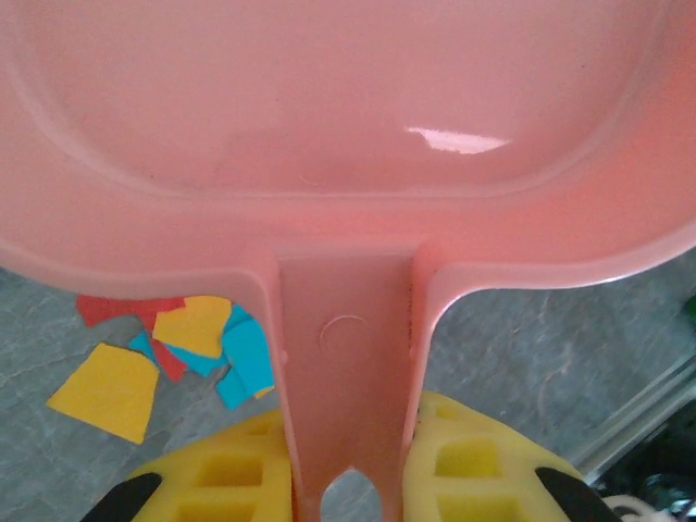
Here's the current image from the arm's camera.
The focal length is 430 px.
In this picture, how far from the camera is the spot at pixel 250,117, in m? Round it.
0.08 meters

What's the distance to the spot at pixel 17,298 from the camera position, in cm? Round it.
29 centimeters

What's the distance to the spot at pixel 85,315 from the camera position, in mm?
301 millimeters

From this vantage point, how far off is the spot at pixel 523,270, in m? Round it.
0.06 meters

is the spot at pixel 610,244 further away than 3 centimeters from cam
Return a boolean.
true

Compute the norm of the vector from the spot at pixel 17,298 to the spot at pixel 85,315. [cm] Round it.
4 centimeters

